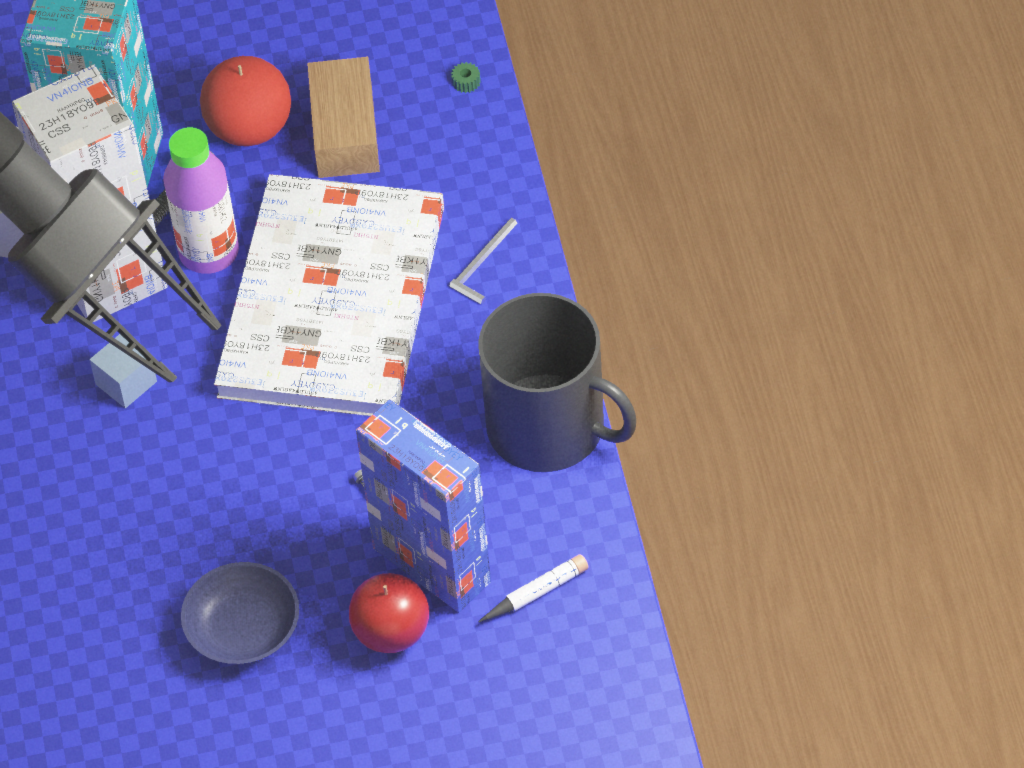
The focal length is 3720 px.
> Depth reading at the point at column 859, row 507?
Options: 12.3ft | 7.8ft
12.3ft
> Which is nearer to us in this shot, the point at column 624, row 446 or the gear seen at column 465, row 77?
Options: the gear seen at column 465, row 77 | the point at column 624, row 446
the gear seen at column 465, row 77
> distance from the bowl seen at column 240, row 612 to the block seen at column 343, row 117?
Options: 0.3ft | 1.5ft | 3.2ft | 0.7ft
1.5ft
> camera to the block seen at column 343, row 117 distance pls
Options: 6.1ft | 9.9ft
9.9ft
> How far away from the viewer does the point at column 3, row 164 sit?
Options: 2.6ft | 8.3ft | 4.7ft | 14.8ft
8.3ft
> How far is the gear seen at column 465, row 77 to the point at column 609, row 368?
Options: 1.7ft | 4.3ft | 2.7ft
2.7ft
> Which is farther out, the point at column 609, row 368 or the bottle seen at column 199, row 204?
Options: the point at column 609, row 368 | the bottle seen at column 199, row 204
the point at column 609, row 368
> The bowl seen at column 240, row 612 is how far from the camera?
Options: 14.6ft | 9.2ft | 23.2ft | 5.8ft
9.2ft
